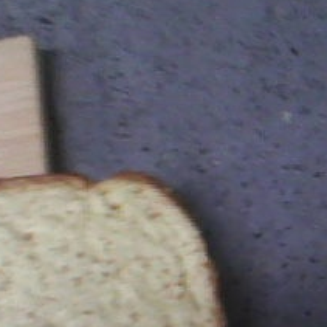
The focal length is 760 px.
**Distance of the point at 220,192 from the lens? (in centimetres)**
Roughly 27.4 cm

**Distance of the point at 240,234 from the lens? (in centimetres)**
Roughly 26.6 cm

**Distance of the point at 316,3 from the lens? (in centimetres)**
Roughly 30.9 cm

